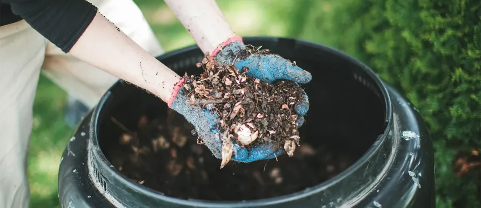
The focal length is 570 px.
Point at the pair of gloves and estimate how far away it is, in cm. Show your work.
Pixel: (257, 71)
Edges: (198, 133), (288, 61)
Size in pixels = sqrt((288 - 198)**2 + (133 - 61)**2) = 115 px
Actual size ~ 19.6 cm
Distance from the camera = focal length * actual size / size in pixels = 570 * 19.6 / 115 = 97.1 cm
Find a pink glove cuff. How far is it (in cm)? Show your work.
Pixel: (225, 44)
Edges: (210, 55), (239, 36)
Size in pixels = sqrt((239 - 210)**2 + (55 - 36)**2) = 35 px
Actual size ~ 6.2 cm
Distance from the camera = focal length * actual size / size in pixels = 570 * 6.2 / 35 = 101.0 cm
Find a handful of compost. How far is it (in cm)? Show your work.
Pixel: (244, 103)
Edges: (178, 93), (305, 113)
Size in pixels = sqrt((305 - 178)**2 + (113 - 93)**2) = 129 px
Actual size ~ 21.4 cm
Distance from the camera = focal length * actual size / size in pixels = 570 * 21.4 / 129 = 94.6 cm
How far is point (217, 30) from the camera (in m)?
1.053
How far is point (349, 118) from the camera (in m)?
1.145
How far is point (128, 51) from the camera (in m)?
0.926
